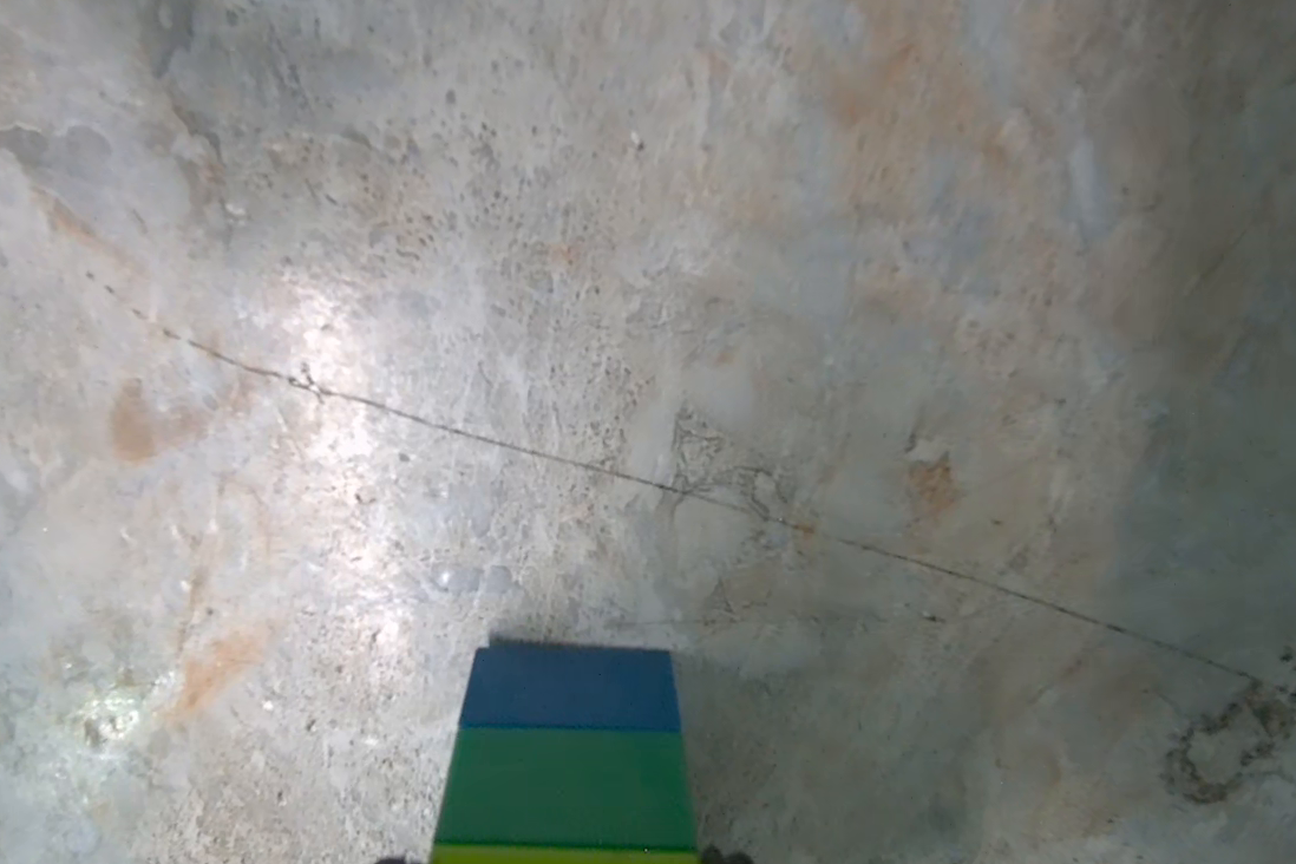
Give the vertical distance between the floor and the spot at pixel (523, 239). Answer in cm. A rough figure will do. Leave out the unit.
0
